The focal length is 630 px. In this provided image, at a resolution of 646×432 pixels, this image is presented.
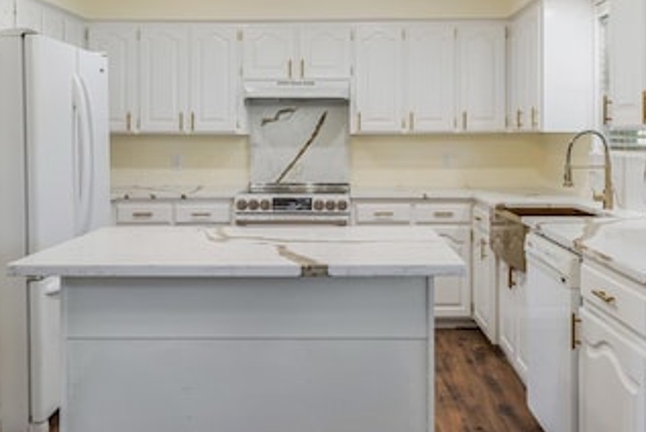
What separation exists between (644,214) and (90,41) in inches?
155

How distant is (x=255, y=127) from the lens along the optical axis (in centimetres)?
498

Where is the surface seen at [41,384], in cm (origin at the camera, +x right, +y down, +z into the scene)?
(-129, 75, 302)

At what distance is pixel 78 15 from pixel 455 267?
3.87 meters

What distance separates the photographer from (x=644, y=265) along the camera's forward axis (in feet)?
6.44

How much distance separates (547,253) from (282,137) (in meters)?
2.70

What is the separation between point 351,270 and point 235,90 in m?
3.19

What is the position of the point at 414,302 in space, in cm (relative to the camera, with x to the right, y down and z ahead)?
(28, 26, 197)

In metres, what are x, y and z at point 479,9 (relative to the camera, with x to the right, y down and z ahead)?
(1.20, -1.59, 4.64)

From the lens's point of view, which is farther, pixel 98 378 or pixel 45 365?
pixel 45 365

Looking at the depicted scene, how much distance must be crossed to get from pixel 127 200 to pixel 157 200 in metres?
0.22

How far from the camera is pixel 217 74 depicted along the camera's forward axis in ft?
15.4

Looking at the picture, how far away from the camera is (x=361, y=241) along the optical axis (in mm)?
2195

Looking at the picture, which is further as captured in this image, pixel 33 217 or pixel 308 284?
pixel 33 217

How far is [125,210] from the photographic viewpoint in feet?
14.8

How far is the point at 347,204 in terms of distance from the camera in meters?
4.42

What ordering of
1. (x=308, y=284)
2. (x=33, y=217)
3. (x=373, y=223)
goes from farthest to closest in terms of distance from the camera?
(x=373, y=223) > (x=33, y=217) > (x=308, y=284)

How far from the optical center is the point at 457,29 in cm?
464

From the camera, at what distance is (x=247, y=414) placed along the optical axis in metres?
2.01

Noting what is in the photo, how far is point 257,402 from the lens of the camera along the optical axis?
2005 mm

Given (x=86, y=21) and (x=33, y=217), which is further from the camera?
(x=86, y=21)

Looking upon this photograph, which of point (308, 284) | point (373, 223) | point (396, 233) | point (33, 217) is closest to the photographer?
point (308, 284)

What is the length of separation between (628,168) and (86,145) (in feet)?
9.42
